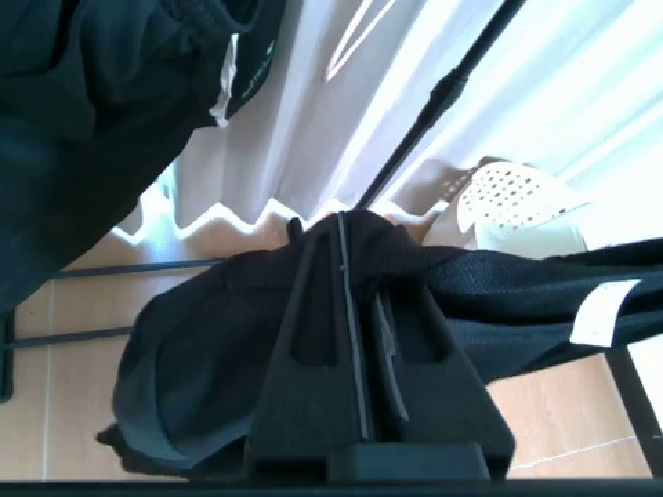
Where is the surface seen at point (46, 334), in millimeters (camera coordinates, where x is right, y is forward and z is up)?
(-686, 1066, -207)

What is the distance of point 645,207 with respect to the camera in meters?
1.414

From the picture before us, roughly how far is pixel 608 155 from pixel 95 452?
1595mm

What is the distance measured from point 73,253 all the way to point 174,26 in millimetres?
292

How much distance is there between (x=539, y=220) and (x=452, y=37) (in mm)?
771

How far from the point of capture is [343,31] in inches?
31.92

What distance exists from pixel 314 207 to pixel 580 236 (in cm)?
77.0

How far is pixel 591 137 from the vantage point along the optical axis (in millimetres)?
1259

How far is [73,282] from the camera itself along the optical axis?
113.8 centimetres

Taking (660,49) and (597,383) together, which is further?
(597,383)

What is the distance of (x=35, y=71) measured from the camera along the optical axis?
0.888 ft

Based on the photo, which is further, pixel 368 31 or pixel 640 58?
pixel 640 58

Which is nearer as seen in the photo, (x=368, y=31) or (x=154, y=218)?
(x=368, y=31)

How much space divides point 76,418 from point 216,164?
0.670m

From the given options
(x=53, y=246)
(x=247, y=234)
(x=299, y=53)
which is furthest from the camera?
(x=247, y=234)

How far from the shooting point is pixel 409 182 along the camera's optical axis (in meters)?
1.401

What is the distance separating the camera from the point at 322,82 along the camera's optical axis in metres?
0.915

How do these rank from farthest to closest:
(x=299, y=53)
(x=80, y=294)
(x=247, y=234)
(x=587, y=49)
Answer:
(x=247, y=234), (x=80, y=294), (x=587, y=49), (x=299, y=53)

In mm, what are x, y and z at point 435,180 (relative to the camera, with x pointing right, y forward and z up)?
(304, 1344, 202)

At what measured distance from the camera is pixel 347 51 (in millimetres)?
840

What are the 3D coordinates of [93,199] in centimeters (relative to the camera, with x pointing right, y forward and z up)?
(-23.8, 44.5, 4.9)

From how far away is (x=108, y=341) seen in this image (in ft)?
3.626

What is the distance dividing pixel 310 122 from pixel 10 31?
2.651 ft
